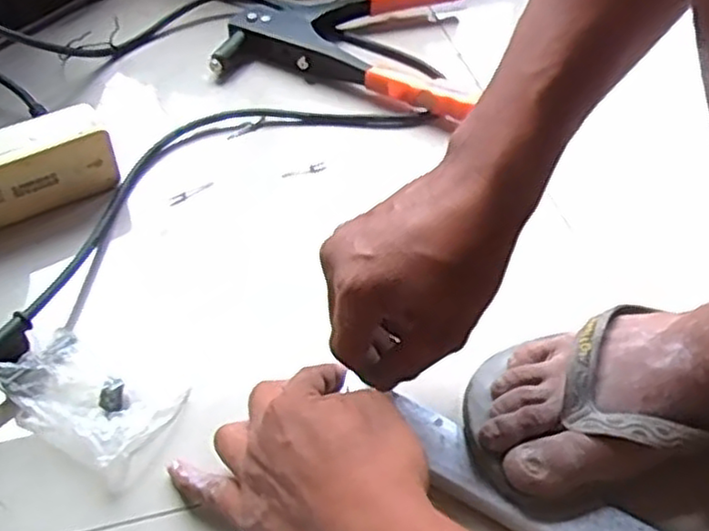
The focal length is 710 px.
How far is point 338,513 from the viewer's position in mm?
296

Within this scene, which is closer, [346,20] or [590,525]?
[590,525]

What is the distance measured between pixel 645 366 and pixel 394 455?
0.17 metres

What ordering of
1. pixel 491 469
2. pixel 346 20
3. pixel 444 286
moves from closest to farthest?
pixel 444 286 < pixel 491 469 < pixel 346 20

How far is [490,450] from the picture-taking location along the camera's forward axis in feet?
1.27

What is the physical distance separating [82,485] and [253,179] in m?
0.26

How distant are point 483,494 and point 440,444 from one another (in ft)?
0.12

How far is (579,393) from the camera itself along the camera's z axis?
0.40 meters

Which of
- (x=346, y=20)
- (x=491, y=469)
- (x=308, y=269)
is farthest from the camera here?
(x=346, y=20)

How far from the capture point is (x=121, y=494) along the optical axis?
1.301 ft

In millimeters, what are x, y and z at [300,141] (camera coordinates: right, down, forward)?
(-45, -103, 589)

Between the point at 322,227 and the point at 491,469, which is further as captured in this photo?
the point at 322,227

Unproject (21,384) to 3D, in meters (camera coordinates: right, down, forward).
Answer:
(-0.194, 0.069, 0.407)

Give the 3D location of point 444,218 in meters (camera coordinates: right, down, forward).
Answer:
(0.044, -0.023, 0.346)

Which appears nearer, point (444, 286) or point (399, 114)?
point (444, 286)

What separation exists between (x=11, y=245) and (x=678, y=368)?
44.6 cm

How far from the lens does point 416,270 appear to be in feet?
1.13

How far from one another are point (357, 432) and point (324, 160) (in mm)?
297

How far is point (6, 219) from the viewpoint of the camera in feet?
1.66

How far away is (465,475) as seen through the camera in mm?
394

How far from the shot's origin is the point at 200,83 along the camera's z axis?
0.67 m

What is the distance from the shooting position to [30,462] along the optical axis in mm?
400

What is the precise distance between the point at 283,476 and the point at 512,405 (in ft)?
0.47
